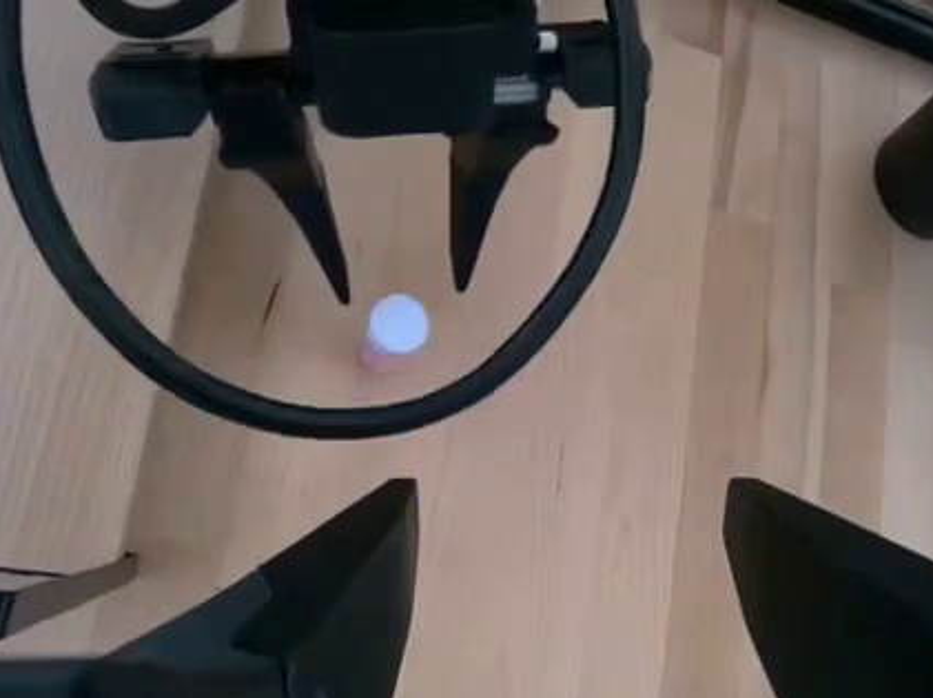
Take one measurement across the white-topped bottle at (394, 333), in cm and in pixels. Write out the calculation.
Actual size ~ 2.6 cm
Endpoints: (369, 328), (427, 341)
Apparent size = sqrt((427 - 369)**2 + (341 - 328)**2) = 59 px
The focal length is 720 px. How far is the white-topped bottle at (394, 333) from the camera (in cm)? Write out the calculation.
Distance = focal length * actual size / apparent size = 720 * 2.6 / 59 = 31.7 cm
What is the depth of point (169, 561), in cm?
32.5
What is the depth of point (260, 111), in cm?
22.6
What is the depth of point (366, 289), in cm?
37.4
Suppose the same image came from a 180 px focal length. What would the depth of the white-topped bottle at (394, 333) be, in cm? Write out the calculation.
Distance = focal length * actual size / apparent size = 180 * 2.6 / 59 = 7.9 cm
